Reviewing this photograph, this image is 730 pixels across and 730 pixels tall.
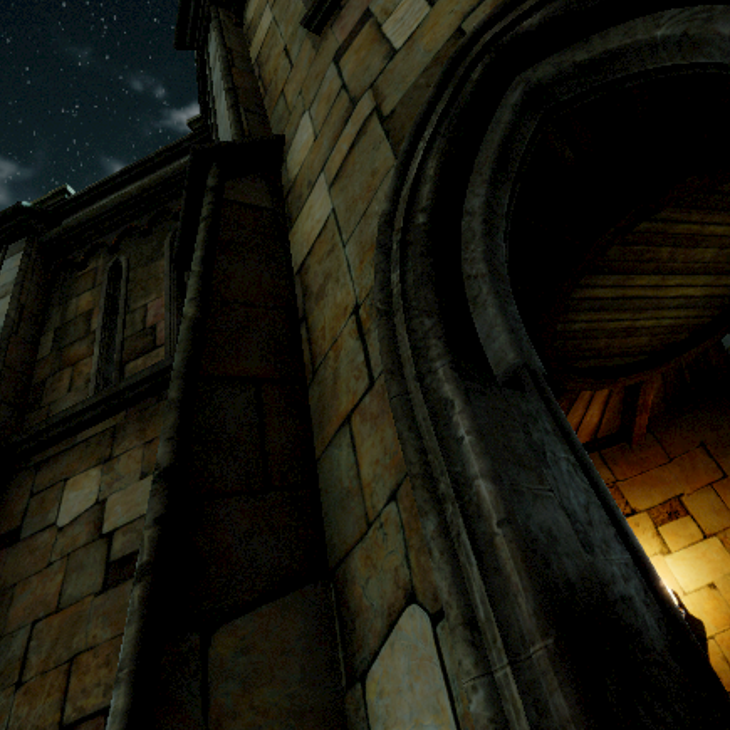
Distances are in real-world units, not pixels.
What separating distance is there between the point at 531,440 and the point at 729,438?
9.31 meters

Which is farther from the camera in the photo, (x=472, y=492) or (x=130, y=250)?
(x=130, y=250)

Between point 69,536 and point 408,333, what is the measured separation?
4627mm

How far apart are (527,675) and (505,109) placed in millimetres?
2025

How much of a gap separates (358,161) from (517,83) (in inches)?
37.6

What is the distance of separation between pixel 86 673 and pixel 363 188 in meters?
4.01

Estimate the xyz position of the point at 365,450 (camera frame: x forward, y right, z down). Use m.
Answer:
(2.11, 0.01, 0.32)

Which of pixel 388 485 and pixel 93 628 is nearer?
pixel 388 485

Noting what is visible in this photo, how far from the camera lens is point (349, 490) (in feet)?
7.09

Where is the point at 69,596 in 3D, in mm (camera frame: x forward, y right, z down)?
(4851, -2337, 1826)

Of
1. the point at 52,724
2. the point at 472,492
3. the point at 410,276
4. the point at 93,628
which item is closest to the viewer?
the point at 472,492

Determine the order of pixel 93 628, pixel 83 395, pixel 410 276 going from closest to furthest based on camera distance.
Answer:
pixel 410 276 → pixel 93 628 → pixel 83 395

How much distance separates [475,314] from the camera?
6.64 feet

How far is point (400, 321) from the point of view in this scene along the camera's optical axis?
194cm

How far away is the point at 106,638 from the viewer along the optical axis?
4.44 metres

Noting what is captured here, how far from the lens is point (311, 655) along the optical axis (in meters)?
1.98

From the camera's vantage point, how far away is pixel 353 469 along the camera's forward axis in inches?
85.4

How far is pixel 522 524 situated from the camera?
143 centimetres

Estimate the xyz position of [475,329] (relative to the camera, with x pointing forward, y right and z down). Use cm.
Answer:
(200, 43, -14)

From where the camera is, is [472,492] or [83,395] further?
[83,395]

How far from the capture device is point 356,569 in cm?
201

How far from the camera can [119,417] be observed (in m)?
6.00

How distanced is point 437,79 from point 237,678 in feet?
7.68
